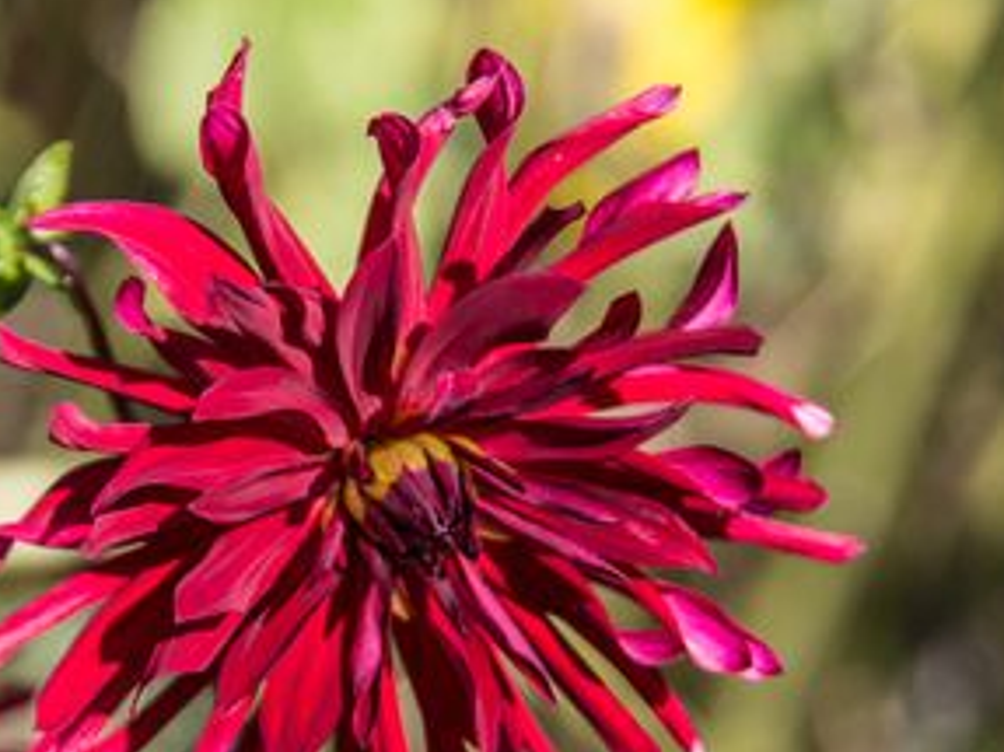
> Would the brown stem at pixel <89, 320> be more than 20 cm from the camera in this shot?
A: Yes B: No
A
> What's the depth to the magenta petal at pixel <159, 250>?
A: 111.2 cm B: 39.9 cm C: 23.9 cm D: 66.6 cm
B
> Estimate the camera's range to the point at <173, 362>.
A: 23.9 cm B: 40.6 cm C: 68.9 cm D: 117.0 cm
B
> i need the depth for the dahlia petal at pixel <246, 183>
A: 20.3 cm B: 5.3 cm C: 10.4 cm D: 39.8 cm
D
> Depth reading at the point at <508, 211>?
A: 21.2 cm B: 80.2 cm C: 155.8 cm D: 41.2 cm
D
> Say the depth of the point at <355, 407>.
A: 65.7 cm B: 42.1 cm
B
